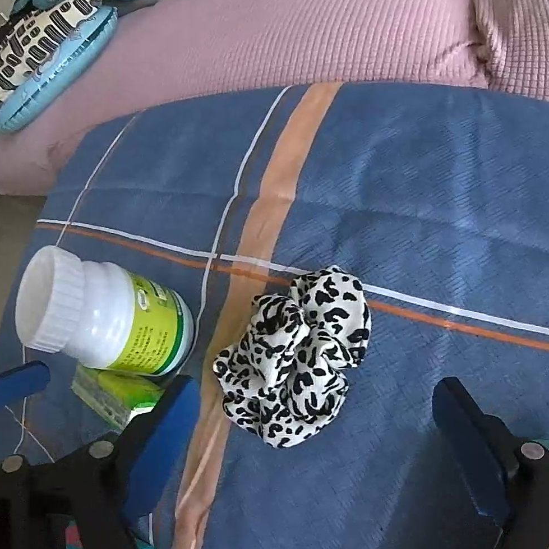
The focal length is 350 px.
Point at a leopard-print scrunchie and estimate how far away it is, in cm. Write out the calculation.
Pixel: (297, 353)
Edge pixels: (251, 322), (349, 385)
Apparent size = √((349 − 251)² + (385 − 322)²) = 117 px
Physical size ≈ 4.9 cm
Depth = focal length × physical size ÷ apparent size = 350 × 4.9 ÷ 117 = 14.7 cm
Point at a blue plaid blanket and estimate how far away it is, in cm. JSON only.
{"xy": [475, 226], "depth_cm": 15.7}
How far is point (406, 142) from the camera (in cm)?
18.4
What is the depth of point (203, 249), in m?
0.209
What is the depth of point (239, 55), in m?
0.294
